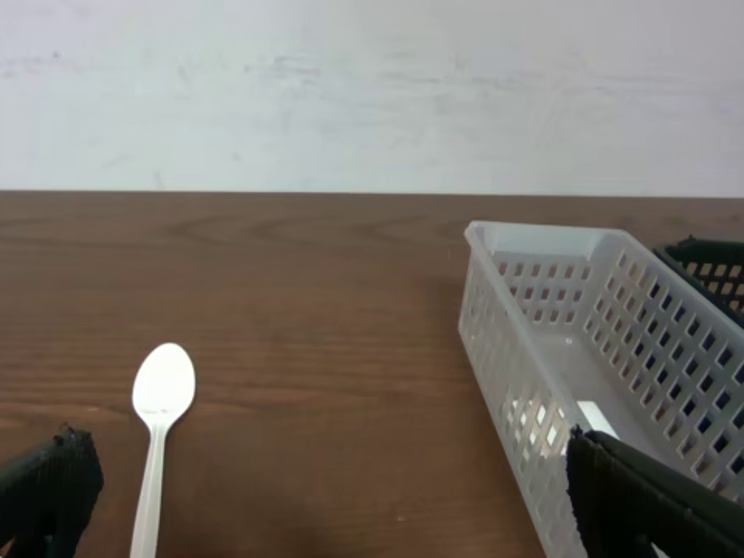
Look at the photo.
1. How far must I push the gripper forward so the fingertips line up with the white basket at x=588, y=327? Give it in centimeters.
About 27.4 cm.
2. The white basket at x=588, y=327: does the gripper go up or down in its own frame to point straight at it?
Down.
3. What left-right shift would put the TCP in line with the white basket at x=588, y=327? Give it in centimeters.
Right: 20.9 cm.
